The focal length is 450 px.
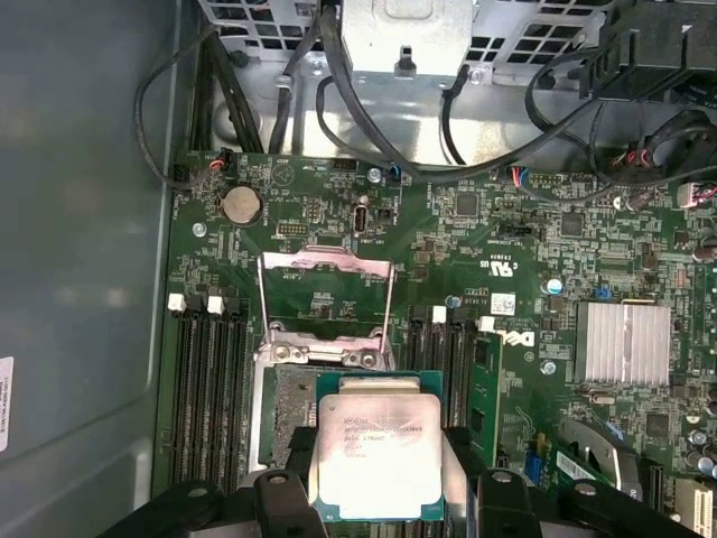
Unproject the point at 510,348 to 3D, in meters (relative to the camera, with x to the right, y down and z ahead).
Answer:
(0.084, 0.040, 0.241)

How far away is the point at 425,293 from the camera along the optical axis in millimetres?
242

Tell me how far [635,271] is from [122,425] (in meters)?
0.28

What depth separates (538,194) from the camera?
23.1 centimetres

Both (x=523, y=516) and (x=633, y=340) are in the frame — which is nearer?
(x=523, y=516)

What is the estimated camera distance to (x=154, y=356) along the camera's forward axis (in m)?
0.24

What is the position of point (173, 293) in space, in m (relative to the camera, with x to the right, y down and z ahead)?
(-0.100, 0.010, 0.244)

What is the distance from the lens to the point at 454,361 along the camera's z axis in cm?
23.7

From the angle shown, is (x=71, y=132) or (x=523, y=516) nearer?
(x=523, y=516)

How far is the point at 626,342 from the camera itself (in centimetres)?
23.0

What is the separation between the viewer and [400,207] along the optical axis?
245 mm

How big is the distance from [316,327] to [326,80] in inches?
5.61

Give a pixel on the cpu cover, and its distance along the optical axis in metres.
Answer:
(326, 257), 0.242 metres

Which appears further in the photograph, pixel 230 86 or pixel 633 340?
pixel 230 86

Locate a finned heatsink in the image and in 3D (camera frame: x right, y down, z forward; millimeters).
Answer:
[622, 342], at (138, 35, 228)

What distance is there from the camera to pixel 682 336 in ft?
0.79

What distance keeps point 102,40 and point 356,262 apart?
0.493 feet

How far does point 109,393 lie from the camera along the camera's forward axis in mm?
199

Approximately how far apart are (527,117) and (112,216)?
0.747ft
